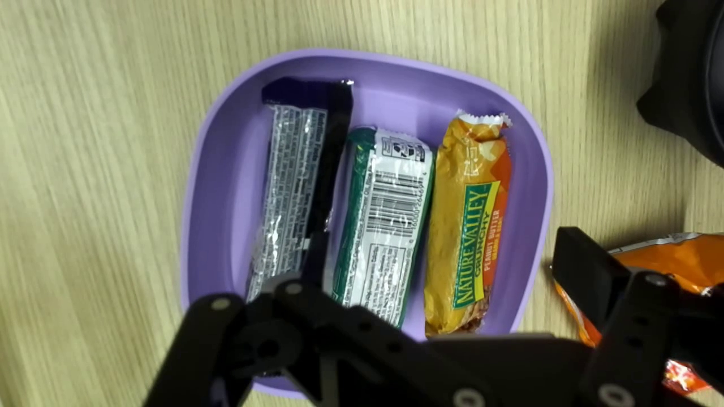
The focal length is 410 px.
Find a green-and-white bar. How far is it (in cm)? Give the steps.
Pixel: (389, 220)
Endpoints: (347, 220), (420, 234)
Apparent span = √((420 − 347)² + (234 − 220)²) = 74 px
Physical span ≈ 3.8 cm
Depth = focal length × physical span ÷ apparent span = 410 × 3.8 ÷ 74 = 21.1 cm
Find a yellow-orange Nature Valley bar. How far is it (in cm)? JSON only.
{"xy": [463, 243], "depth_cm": 20.4}
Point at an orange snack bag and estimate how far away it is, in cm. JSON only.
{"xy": [672, 257], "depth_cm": 23.3}
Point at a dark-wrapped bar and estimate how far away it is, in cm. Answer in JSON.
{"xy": [300, 181], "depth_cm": 20.1}
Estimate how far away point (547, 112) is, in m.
0.239
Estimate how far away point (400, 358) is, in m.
0.080
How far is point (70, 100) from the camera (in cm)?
20.5
